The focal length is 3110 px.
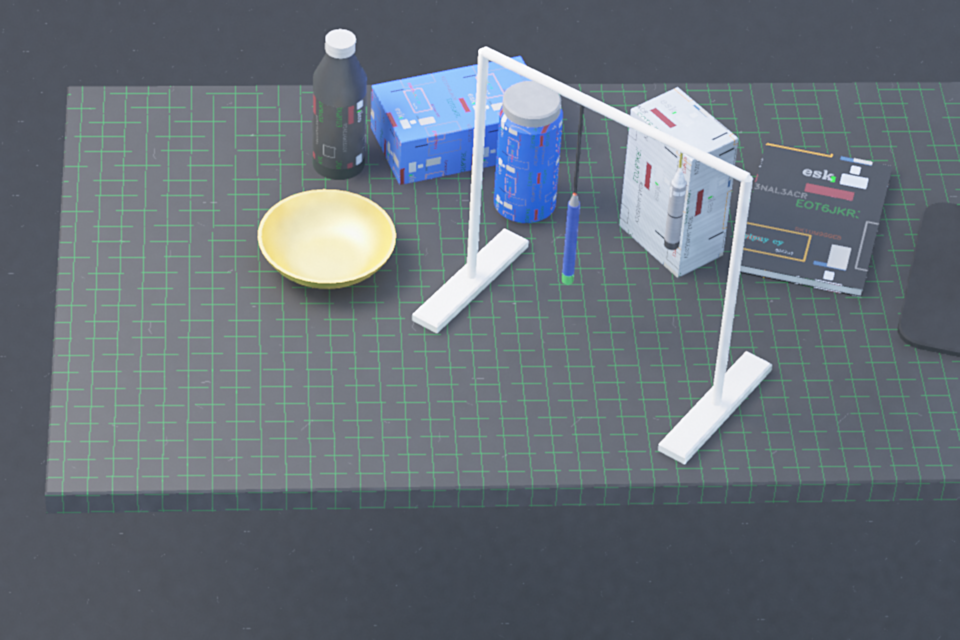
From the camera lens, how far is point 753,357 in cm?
307.3

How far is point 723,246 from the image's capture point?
10.450ft

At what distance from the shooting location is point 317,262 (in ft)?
10.352

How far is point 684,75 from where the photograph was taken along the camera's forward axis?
4.521 m

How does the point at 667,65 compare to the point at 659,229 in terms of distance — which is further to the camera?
the point at 667,65

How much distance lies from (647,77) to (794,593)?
991 mm

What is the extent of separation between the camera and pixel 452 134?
3.227m

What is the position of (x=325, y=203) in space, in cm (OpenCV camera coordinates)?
(-15.9, -12.0, 318.9)

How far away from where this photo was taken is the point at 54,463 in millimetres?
2947

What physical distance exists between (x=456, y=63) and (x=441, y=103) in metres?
1.270

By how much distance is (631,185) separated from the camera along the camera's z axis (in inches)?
124.73

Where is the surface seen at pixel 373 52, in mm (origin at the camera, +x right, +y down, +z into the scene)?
(-155, -390, 4528)

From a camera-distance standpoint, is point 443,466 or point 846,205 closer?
point 443,466

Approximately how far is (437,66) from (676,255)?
4.651 feet

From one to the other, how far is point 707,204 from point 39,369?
4.034 ft

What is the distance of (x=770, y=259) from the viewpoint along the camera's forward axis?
10.424 ft

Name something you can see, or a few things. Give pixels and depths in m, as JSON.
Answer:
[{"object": "bottle", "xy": [339, 110], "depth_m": 3.186}, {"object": "book", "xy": [814, 218], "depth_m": 3.225}]

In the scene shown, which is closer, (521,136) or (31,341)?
(521,136)
